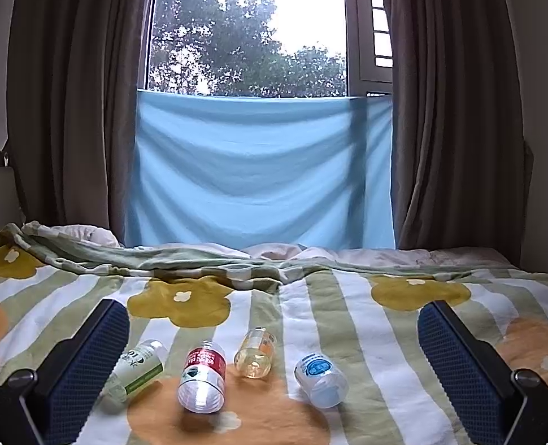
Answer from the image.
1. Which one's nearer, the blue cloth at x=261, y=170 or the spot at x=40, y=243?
The spot at x=40, y=243.
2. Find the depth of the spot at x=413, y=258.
1093 mm.
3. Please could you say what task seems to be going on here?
The gripper seems to be about to pick up or gather the containers lying on the patterned bedding.
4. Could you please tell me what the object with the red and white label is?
It is a clear plastic bottle lying on its side.
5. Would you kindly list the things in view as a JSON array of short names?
["bottle with green and white label", "bottle with red label", "small bottle with orange-yellow tint", "clear container with blue and white label", "striped floral bedding", "light blue cloth", "dark curtains", "window", "trees", "gripper fingers"]
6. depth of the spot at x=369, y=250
1139 mm.
